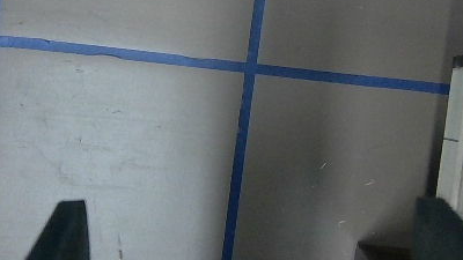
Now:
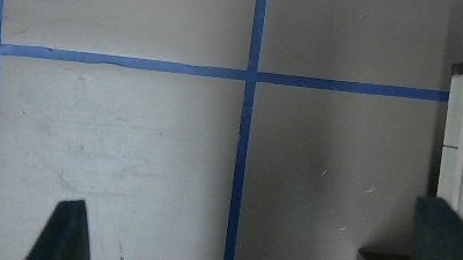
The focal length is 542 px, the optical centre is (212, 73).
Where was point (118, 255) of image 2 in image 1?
[117, 248]
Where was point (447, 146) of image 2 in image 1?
[448, 139]
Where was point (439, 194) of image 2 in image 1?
[439, 189]
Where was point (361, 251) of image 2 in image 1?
[360, 244]
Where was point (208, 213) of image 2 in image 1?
[207, 205]
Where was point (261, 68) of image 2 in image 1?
[260, 60]
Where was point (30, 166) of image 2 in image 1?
[28, 159]
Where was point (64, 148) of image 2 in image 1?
[62, 141]
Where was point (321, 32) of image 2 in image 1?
[321, 24]
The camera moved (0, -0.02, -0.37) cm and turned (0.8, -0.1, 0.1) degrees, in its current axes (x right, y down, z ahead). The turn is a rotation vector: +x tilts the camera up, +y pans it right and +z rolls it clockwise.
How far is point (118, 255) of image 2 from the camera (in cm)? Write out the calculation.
Same point in image 1: (117, 248)
Lens distortion: small
With the camera's turn undone = (117, 248) rotated by (-0.8, 0.1, -0.1) degrees = (118, 257)
Shift in y = 257 - 255 = 2 px, too small to triangulate
Depth by eye ≈ 51.0 cm
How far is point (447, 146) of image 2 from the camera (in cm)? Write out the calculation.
Same point in image 1: (448, 139)
Lens distortion: small
With the camera's turn undone = (448, 139) rotated by (-0.8, 0.1, -0.1) degrees = (450, 146)
Shift in x = 450 - 447 = 3 px, too small to triangulate
Depth by eye ≈ 40.6 cm
